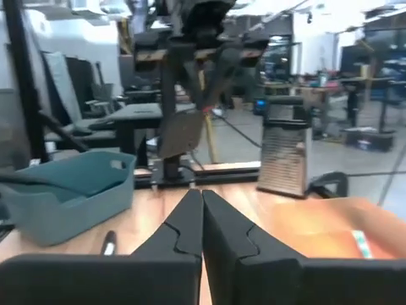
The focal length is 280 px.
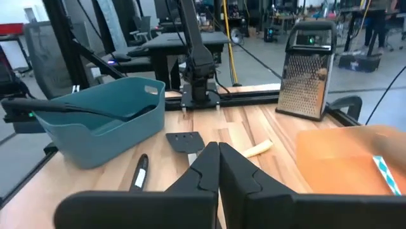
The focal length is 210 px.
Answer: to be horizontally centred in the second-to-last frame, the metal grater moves left.
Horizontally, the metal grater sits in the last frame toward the right.
